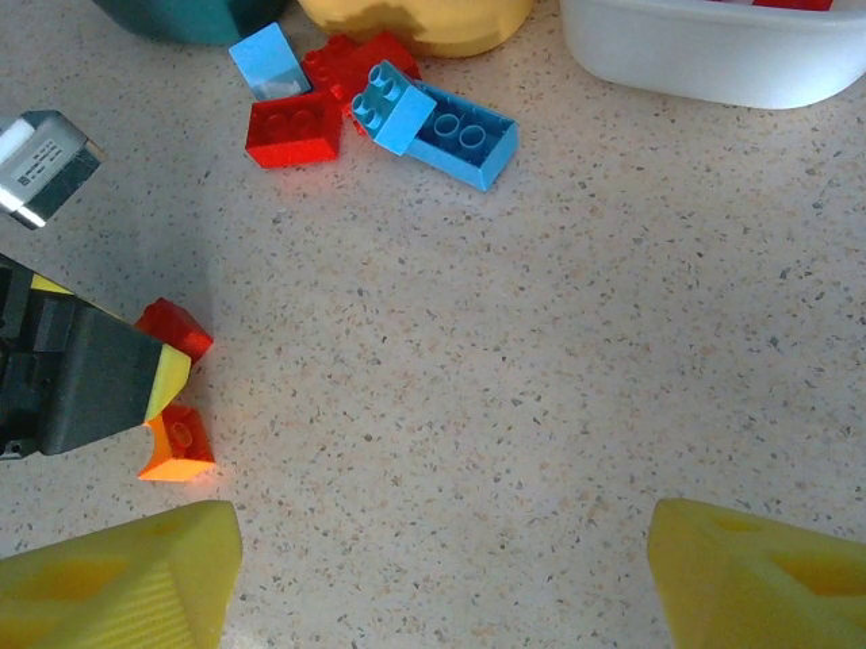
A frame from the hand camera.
To shove the red lego located at (292,129) toward the middle of the image, which side of it do you press on, left or right? Answer: left
Coming at the red lego located at (292,129) from the side nearest the gripper: is that from the right or left in the image? Answer: right
